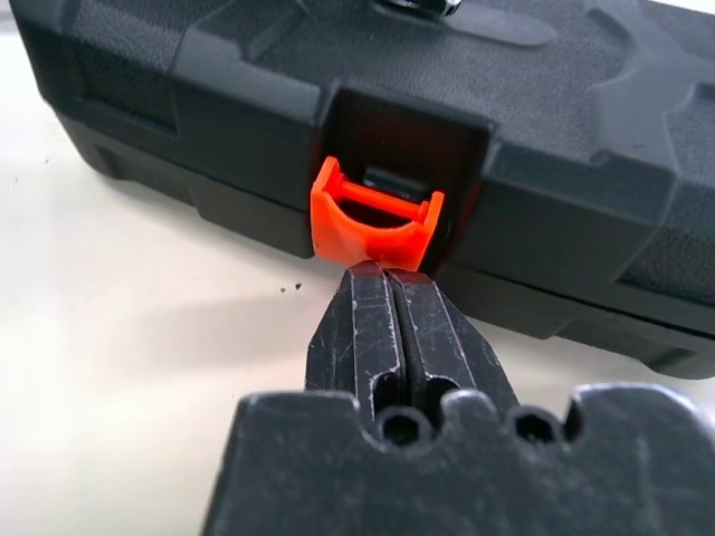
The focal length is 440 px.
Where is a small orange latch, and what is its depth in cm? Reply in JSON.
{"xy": [346, 240], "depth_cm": 9.7}
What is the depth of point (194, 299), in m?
0.125
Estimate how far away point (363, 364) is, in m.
0.063
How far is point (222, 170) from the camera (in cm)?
11.3
